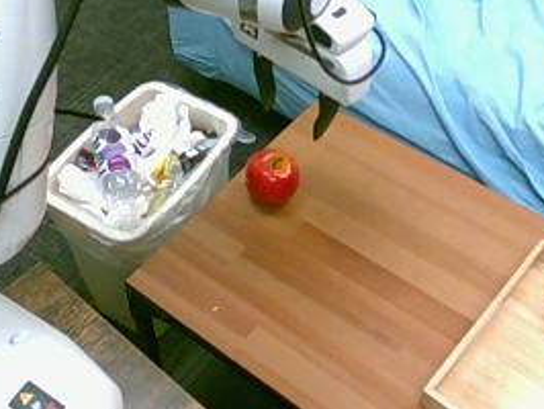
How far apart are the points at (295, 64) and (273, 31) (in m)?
0.049
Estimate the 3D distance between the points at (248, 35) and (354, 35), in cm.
17.3
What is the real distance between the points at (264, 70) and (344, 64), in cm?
16.8
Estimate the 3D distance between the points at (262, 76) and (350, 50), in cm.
18.0
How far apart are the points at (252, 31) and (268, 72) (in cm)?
6.3
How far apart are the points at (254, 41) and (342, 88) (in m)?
0.145
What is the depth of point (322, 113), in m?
1.005
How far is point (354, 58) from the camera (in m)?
0.909
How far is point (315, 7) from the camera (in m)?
0.815
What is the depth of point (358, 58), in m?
0.913
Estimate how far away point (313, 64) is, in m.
0.954
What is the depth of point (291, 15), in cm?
79.2
